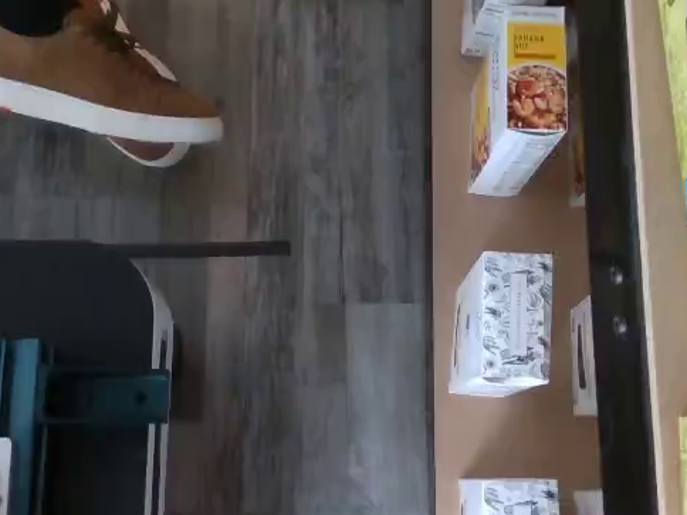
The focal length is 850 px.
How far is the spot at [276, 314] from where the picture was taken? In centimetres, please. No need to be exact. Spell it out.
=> One hundred five centimetres.
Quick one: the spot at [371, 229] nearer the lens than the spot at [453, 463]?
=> No.
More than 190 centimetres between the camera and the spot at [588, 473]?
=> No.
